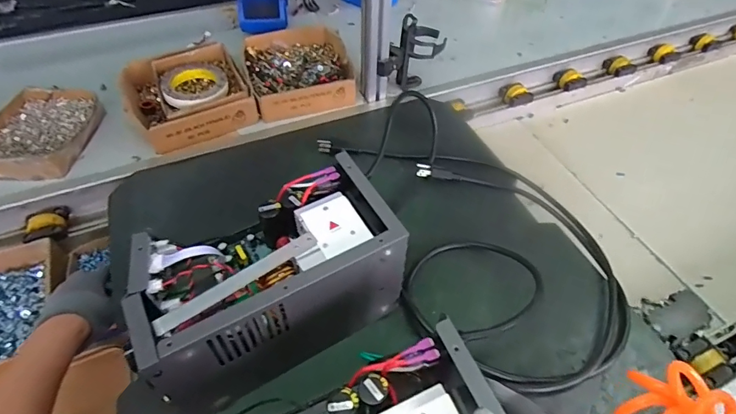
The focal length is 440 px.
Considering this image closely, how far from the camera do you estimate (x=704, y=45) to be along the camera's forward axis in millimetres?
1037

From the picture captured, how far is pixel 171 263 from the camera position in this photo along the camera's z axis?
420 millimetres

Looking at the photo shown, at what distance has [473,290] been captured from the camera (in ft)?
1.833

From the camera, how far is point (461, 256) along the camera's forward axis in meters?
0.590

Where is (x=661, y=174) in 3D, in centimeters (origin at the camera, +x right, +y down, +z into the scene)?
(55.4, -6.3, 81.1)

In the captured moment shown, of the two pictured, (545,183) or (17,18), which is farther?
(17,18)

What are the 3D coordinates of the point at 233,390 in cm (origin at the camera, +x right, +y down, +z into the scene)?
(-14.1, 19.1, 47.5)

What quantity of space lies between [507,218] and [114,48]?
85.3 centimetres

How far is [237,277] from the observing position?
1.341 ft

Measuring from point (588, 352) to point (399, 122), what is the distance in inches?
18.12

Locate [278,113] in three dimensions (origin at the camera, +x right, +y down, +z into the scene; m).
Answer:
(-0.156, -0.166, 0.761)

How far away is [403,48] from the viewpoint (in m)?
0.770

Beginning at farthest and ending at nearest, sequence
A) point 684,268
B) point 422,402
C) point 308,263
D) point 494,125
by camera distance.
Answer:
point 494,125 > point 684,268 > point 308,263 > point 422,402

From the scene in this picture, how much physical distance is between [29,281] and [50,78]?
0.417 m

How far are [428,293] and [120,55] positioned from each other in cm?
82.1

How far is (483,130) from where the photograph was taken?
853 mm

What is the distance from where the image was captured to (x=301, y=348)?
19.67 inches

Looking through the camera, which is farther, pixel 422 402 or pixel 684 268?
pixel 684 268

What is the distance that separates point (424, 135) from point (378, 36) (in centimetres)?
18.9

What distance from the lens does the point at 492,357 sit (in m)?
0.516

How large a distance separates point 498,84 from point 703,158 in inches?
16.65

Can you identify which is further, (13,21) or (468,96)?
(13,21)

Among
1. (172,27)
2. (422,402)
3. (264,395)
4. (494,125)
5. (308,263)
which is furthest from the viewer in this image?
(172,27)
